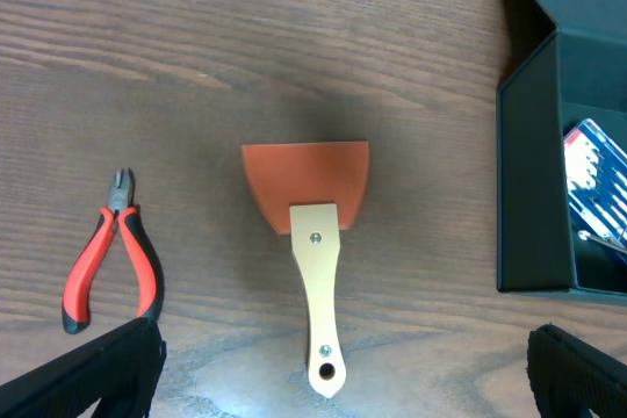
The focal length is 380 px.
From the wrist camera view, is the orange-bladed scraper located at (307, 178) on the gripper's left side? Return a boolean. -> true
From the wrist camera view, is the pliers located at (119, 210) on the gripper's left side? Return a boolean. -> true
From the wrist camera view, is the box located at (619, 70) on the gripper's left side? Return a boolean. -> false
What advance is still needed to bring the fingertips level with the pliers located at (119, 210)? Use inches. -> about 6.2in
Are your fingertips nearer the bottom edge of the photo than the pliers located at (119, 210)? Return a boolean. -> true
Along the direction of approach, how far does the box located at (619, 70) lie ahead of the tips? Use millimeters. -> about 240mm
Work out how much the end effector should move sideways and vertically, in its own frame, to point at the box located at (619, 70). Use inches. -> 8.4in to the right / 1.7in up
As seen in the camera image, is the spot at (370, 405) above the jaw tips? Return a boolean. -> false
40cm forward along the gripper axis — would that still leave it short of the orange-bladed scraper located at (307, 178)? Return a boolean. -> false
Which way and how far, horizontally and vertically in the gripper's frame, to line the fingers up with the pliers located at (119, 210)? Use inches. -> 6.1in to the left / 1.6in down
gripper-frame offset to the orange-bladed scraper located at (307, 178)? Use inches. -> 1.2in to the left / 1.2in down / 7.5in forward
